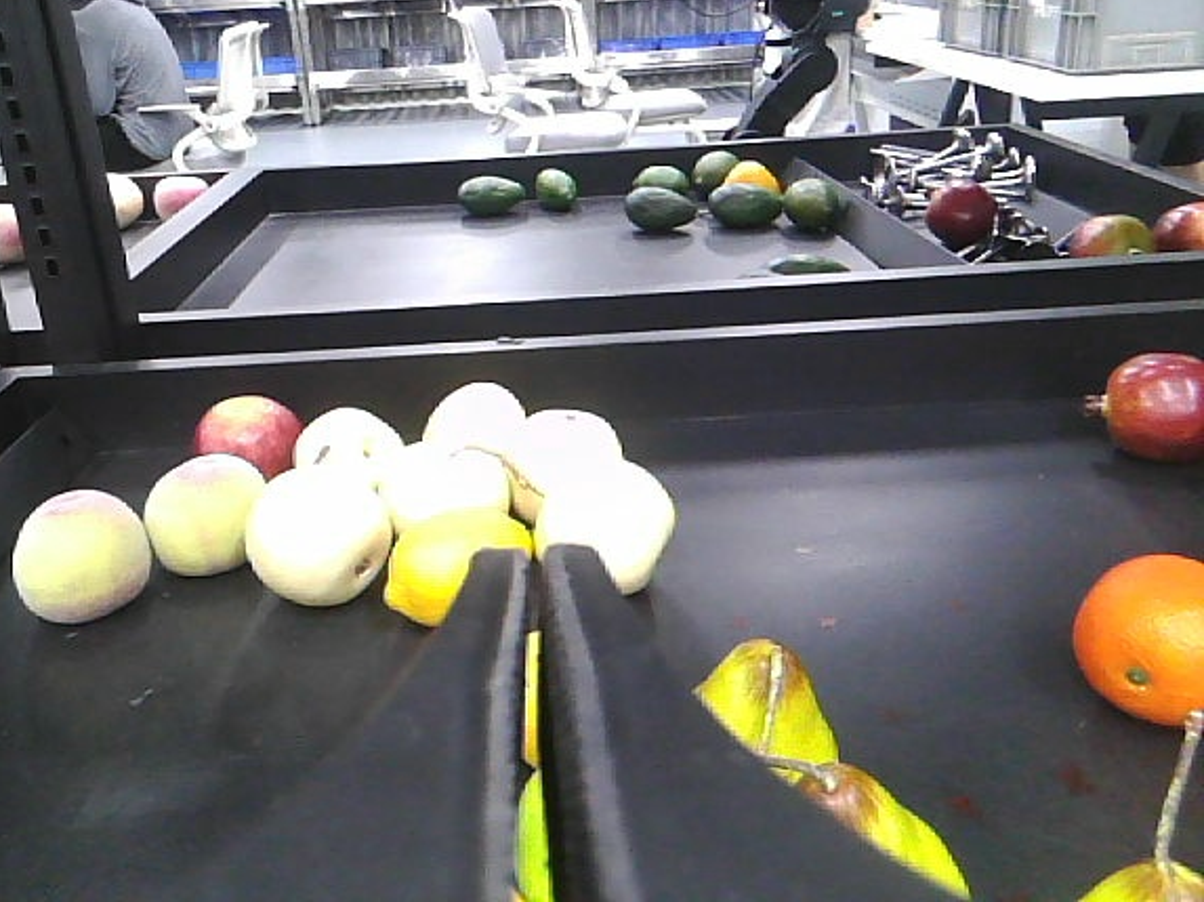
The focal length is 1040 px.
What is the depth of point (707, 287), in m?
0.93
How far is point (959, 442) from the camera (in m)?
0.79
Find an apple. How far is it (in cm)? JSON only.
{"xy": [80, 549], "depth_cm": 61.4}
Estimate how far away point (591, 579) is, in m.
0.11
